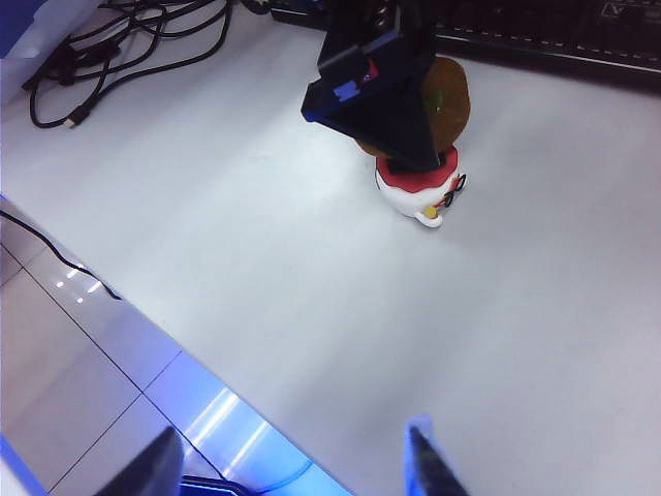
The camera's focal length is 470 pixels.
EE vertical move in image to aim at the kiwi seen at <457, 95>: up
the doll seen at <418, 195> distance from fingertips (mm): 216
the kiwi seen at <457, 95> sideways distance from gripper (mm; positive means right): 69
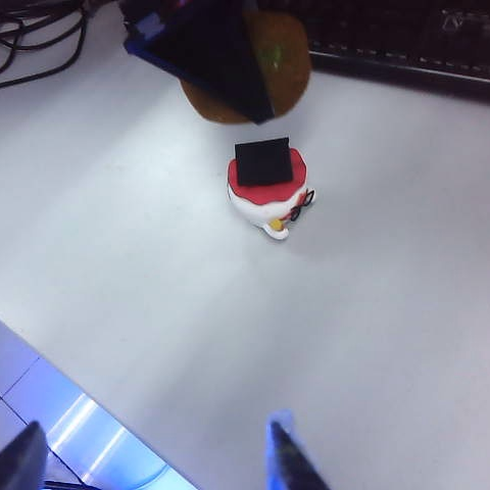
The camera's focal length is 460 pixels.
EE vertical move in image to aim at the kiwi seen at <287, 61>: up
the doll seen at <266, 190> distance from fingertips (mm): 219
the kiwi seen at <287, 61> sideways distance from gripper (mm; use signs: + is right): 50
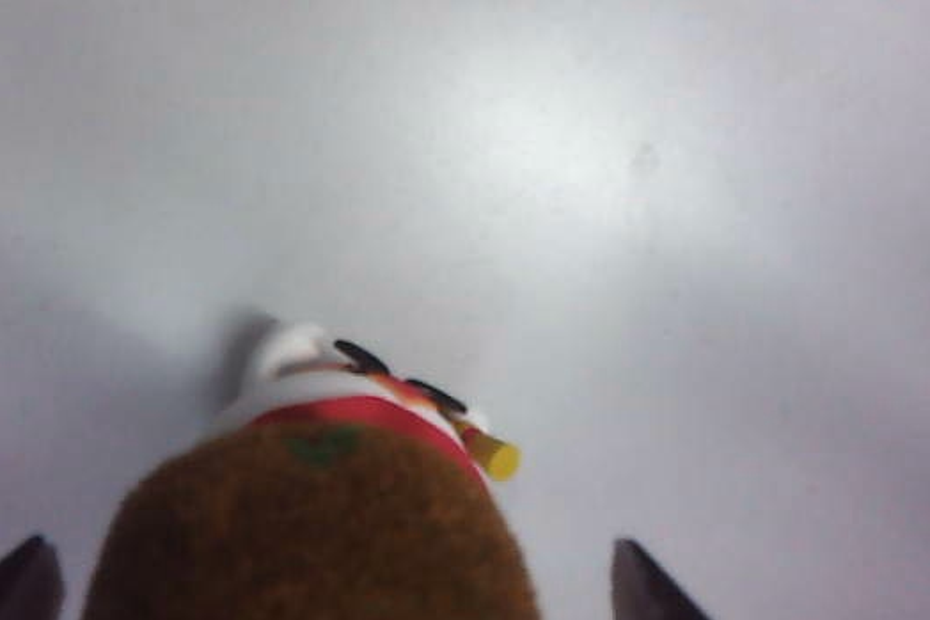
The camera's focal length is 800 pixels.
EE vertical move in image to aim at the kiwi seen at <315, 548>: up
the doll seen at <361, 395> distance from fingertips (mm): 40
